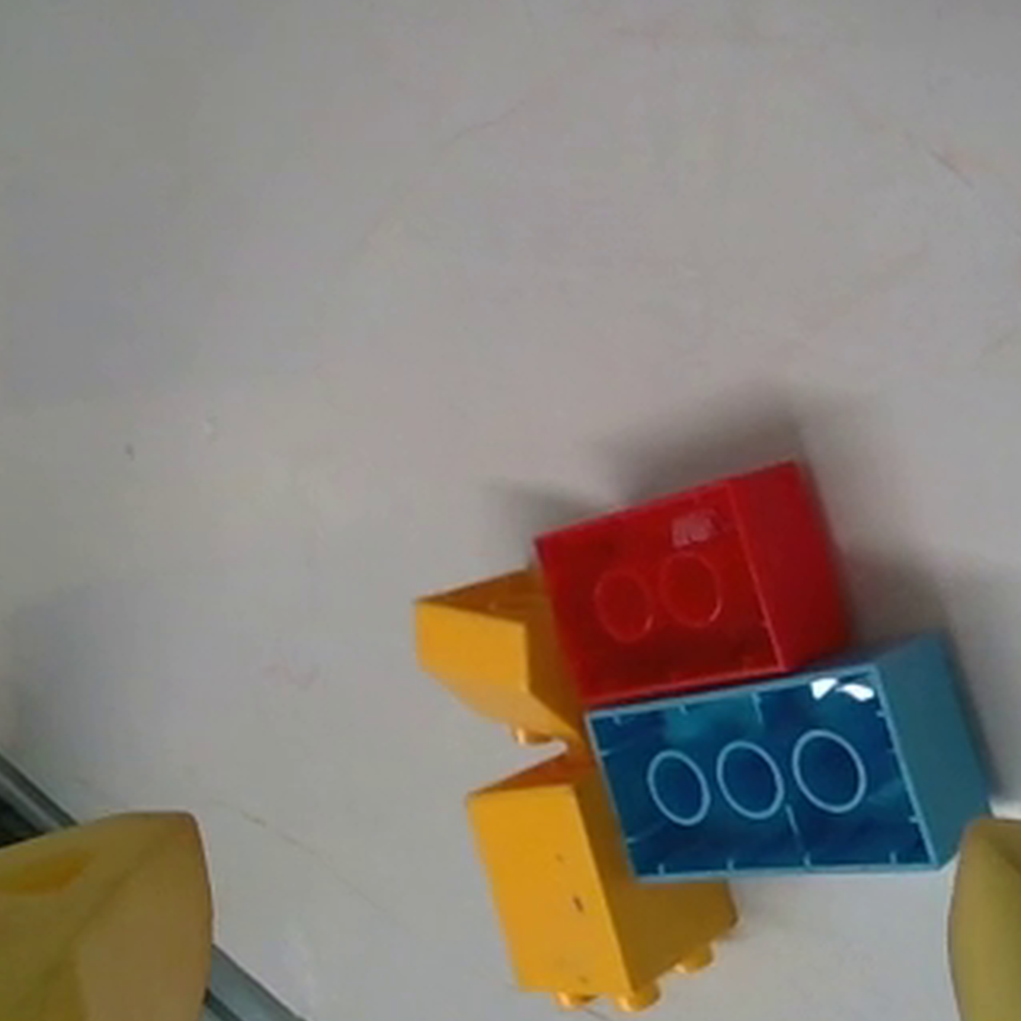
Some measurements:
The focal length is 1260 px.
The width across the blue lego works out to 3.0 centimetres.
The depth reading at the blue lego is 19.6 centimetres.
